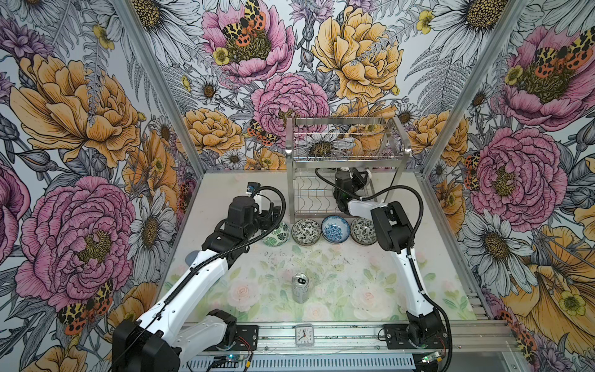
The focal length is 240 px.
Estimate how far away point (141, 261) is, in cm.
80.8
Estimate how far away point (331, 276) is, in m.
0.883
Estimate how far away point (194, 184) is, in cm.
120.1
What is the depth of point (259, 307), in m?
0.815
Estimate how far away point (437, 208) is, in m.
1.146
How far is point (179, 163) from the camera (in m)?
1.054
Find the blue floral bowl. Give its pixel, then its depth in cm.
(336, 229), 97.5 cm
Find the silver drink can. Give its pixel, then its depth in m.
(300, 281), 0.729 m
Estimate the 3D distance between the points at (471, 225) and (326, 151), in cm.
69.4
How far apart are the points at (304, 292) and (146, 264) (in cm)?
57.6
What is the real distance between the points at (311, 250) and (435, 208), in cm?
63.8
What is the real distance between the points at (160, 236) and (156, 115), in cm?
46.5
